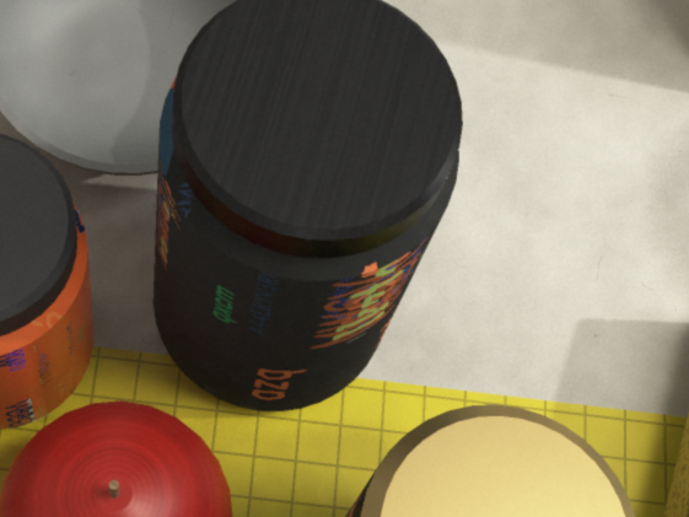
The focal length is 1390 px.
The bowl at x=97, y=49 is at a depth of 19 in.
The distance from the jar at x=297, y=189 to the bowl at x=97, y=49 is 7 in.
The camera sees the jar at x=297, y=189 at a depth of 13 in.
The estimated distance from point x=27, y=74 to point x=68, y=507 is 7 in.
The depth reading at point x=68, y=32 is 19 in.
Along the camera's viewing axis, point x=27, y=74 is 19 in out.
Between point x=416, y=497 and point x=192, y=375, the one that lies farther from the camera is point x=192, y=375.
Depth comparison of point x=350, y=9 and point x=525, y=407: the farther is point x=525, y=407.
